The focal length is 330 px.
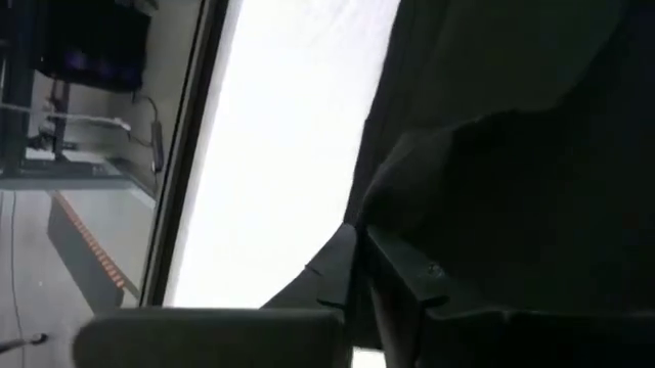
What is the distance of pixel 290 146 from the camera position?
263mm

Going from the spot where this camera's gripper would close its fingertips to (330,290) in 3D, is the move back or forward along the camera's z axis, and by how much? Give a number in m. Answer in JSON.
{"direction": "back", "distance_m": 0.046}

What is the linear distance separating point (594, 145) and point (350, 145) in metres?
0.14

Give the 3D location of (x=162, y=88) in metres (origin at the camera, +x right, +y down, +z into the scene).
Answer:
(-1.233, -0.728, 2.415)

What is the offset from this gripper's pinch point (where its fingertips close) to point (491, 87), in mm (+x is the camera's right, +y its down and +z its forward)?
(72, -70, 59)

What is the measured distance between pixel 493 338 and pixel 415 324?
2.8 cm

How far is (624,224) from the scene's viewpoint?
5.72 inches

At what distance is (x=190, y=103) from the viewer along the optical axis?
0.34 m

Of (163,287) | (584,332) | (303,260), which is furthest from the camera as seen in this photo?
(163,287)

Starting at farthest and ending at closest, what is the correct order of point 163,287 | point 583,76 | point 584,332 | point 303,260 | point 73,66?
point 73,66 > point 163,287 > point 303,260 > point 583,76 > point 584,332

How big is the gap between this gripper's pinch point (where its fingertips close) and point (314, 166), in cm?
14.6

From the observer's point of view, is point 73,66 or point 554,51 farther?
point 73,66

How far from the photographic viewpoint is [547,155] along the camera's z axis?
0.520ft

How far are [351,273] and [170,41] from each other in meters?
2.76

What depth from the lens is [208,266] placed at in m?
0.32

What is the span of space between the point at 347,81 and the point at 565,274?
172 mm

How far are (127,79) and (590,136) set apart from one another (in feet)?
10.14

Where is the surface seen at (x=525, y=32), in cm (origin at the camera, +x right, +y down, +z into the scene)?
(9.8, -7.8, 16.4)

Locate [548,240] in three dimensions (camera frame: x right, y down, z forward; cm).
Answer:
(10.3, 2.5, 15.6)

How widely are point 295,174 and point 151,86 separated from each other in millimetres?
2710

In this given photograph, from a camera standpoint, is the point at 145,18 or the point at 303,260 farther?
the point at 145,18

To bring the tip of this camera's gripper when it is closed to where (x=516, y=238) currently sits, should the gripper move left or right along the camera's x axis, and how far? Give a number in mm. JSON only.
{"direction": "right", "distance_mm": 80}

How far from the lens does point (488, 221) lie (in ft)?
0.52

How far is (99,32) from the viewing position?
2373 mm

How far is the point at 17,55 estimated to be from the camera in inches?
92.41

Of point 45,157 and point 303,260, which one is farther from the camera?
point 45,157

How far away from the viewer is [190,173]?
1.115 feet
